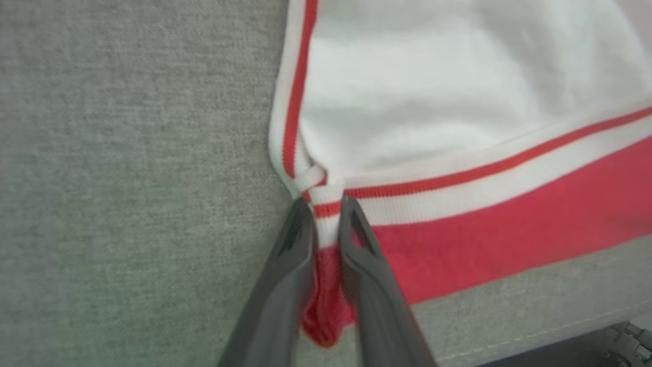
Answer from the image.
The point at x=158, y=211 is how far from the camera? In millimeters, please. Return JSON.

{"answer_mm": 84}

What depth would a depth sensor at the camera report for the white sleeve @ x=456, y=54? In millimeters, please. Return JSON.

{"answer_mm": 104}

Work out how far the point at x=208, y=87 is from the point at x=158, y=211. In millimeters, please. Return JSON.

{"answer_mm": 35}

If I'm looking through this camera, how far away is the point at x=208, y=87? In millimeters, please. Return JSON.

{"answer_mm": 87}

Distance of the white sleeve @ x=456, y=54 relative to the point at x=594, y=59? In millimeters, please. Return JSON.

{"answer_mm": 57}

